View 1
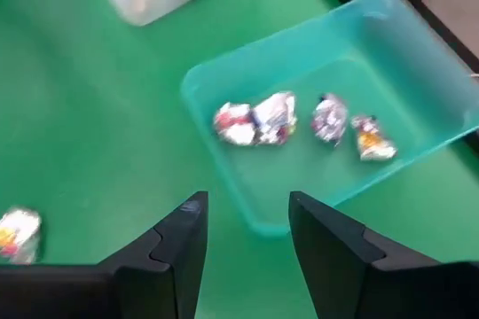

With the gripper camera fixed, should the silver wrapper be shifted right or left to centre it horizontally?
left
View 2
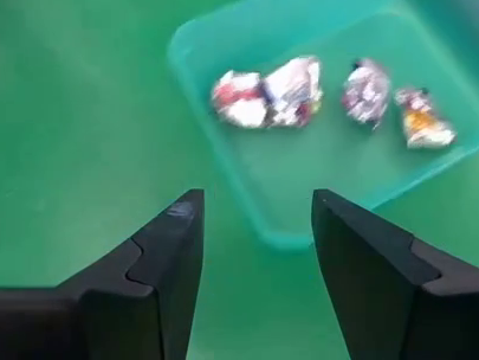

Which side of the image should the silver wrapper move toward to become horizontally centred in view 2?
left
